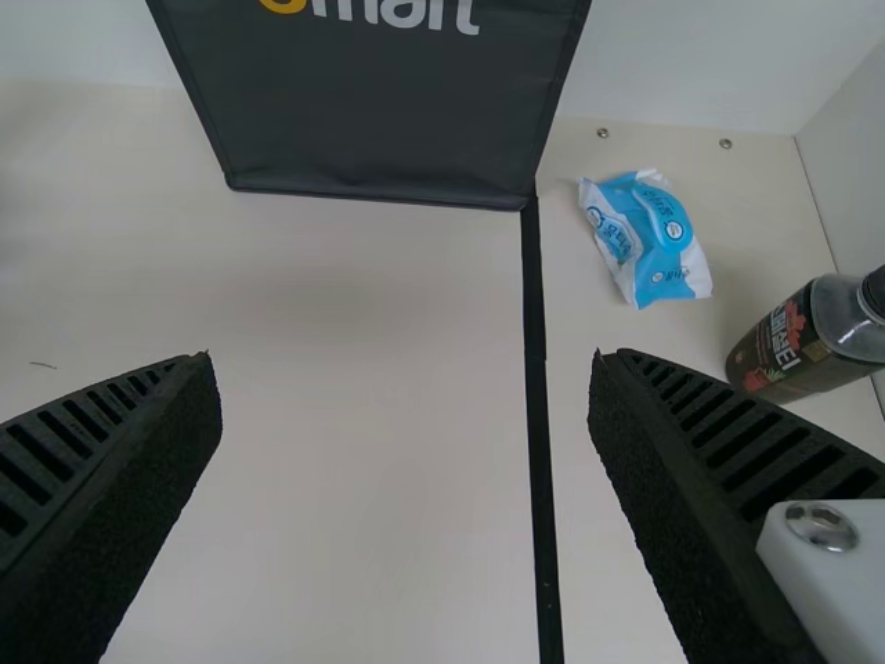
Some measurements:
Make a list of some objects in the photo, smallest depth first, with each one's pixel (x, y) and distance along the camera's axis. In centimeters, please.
1. dark glass bottle: [830, 334], 36.3 cm
2. black fabric bag: [427, 101], 42.8 cm
3. blue and white packet: [646, 240], 46.5 cm

